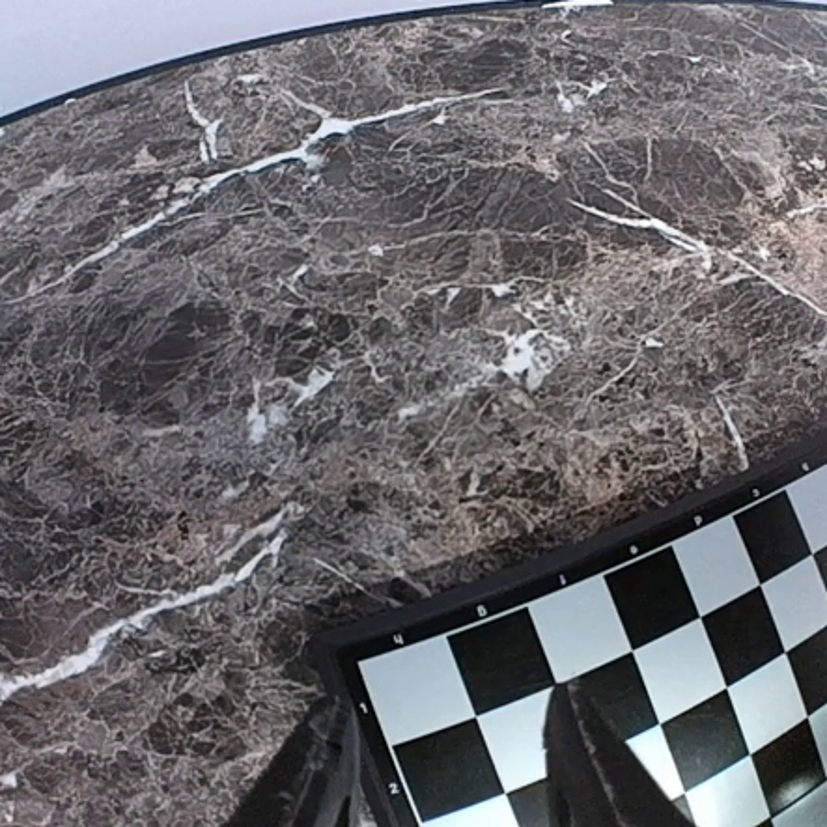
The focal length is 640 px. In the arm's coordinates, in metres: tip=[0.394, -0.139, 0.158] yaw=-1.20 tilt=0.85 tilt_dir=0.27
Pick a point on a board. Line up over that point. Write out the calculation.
Board: pixel (758, 631)
Where the gripper would land: (409, 686)
Offset right in the picture ≈ 0.140 m
Offset up in the picture ≈ 0.011 m
Picture right, in the arm's axes = (cos(yaw), sin(yaw)) = (cos(-1.20), sin(-1.20)) = (0.362, -0.932)
Picture up, in the arm's axes = (-sin(yaw), cos(yaw)) = (0.932, 0.362)
Move = offset right × picture right + offset up × picture up = 0.140 × (0.362, -0.932) + 0.011 × (0.932, 0.362) = (0.061, -0.126) m
Goal = tip + move = (0.394, -0.139) + (0.061, -0.126) = (0.455, -0.265) m
Length of the move = √(0.061² + (-0.126)²) = 0.140 m
Lined up already (within 0.02 m)? 0.140 ≥ 0.02, so no
